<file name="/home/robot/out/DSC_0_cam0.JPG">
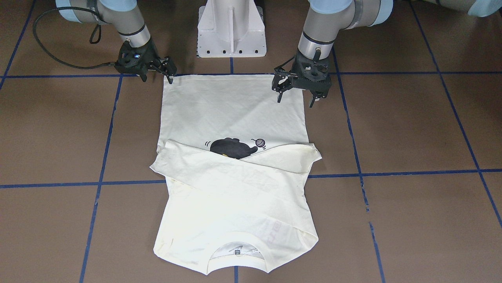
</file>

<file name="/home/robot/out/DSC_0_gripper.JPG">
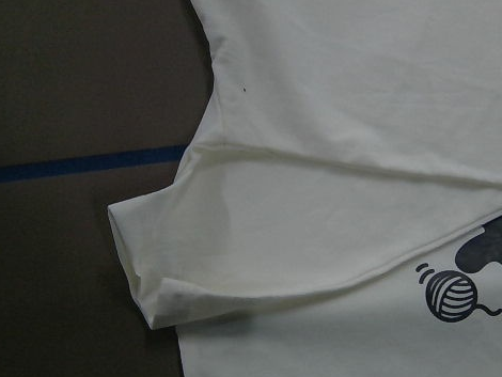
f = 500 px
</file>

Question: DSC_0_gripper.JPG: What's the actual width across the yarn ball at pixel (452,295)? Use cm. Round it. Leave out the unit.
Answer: 3

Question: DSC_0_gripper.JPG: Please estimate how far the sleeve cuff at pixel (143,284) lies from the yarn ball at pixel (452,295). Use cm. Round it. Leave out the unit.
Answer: 18

